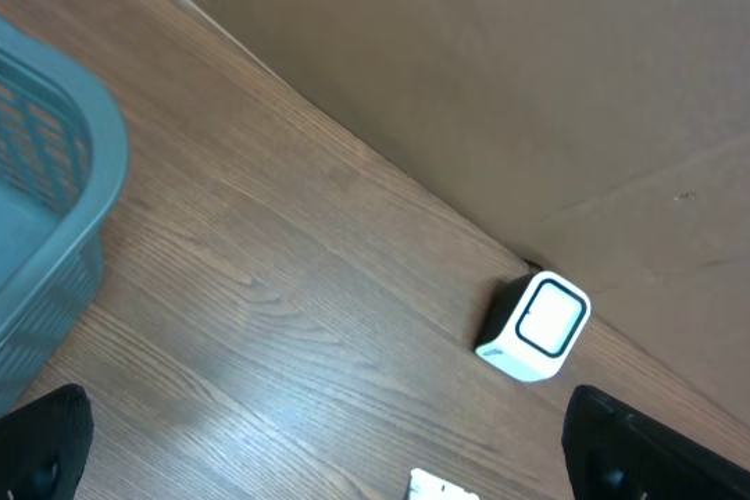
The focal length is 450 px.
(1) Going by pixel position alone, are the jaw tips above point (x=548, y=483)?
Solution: Yes
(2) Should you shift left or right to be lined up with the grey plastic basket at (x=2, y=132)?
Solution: Left
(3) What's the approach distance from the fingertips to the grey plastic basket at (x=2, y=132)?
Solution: 11.1 in
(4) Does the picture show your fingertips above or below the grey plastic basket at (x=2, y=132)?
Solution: Below
